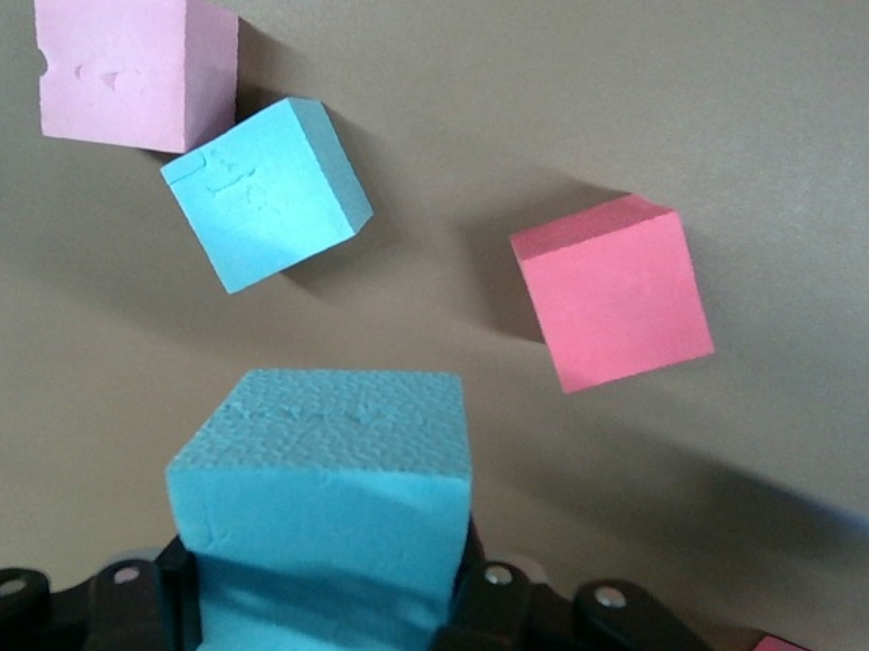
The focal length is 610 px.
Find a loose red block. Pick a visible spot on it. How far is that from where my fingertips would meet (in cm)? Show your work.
Where the fingertips would meet: at (337, 539), depth ≈ 16.4 cm
Loose red block: at (614, 293), depth ≈ 23.2 cm
Forward = object depth - fingertip depth = 23.2 - 16.4 = 6.8 cm
Right of the fingertips ≈ 10.2 cm
Down from the fingertips ≈ -6.9 cm
Distance = √(forward² + right² + down²) = √(6.8² + 10.2² + (-6.9)²) = 14.1 cm
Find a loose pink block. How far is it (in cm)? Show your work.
Location: (127, 63)
Opposite edges: (45, 60), (237, 73)
Span in the image = √((237 - 45)² + (73 - 60)²) = 192 px
Physical span ≈ 7.9 cm
Distance = focal length × physical span / span in the image = 610 × 7.9 / 192 = 25.1 cm
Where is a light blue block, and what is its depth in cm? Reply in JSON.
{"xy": [315, 478], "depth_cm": 11.3}
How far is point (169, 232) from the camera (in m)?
0.316
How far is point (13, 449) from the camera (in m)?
0.372
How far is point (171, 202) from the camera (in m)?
0.311
